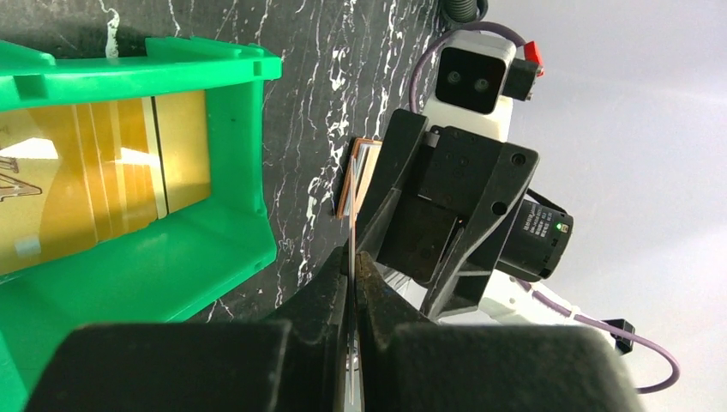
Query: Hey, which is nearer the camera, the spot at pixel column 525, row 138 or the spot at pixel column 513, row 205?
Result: spot at pixel column 513, row 205
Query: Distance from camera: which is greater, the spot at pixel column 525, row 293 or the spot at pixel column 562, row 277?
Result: spot at pixel column 562, row 277
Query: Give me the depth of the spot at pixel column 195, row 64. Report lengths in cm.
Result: 14.1
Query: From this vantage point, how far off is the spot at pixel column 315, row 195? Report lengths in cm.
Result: 41.5
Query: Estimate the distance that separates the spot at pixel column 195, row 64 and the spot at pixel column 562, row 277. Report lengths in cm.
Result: 87.2
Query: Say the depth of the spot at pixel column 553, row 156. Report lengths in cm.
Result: 79.3
